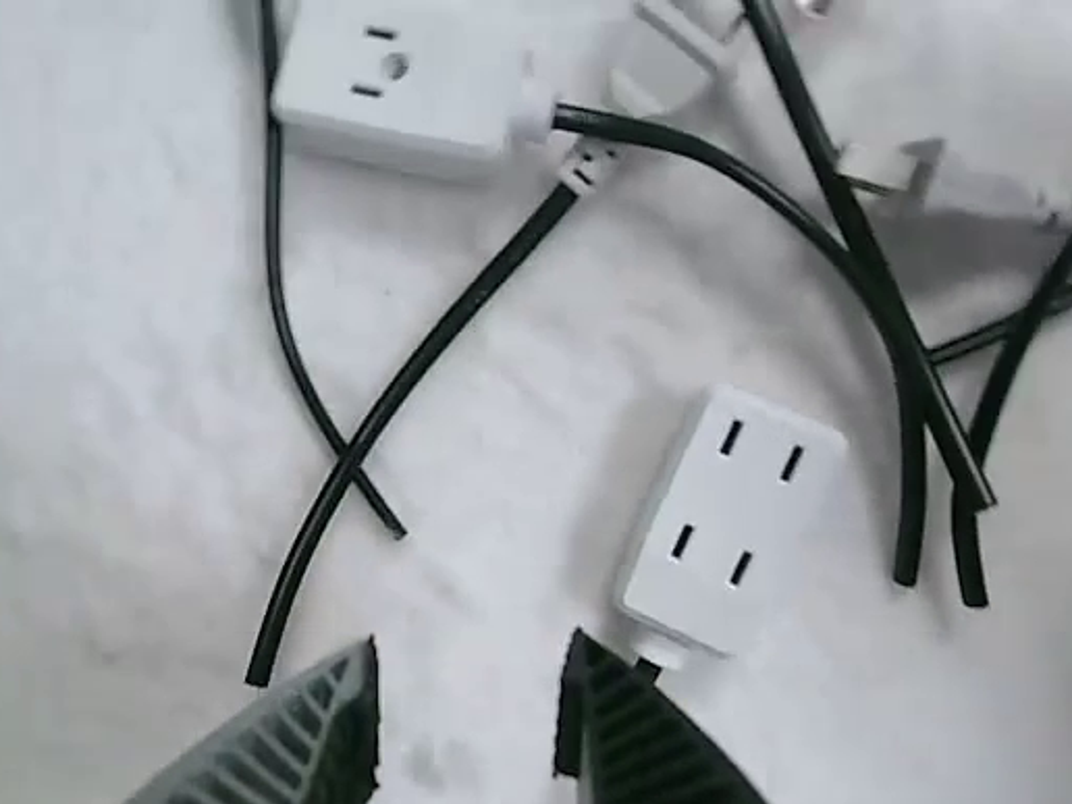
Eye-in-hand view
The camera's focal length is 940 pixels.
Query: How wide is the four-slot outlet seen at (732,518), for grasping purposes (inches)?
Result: My estimate is 1.2 in.
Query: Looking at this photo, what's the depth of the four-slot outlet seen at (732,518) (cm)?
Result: Around 18.9 cm.
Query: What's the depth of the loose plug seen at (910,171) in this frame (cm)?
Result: The loose plug seen at (910,171) sits about 18.1 cm away.
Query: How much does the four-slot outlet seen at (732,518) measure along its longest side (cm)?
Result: Looks like 5.1 cm.
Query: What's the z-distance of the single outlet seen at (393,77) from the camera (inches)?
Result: About 7.5 in.
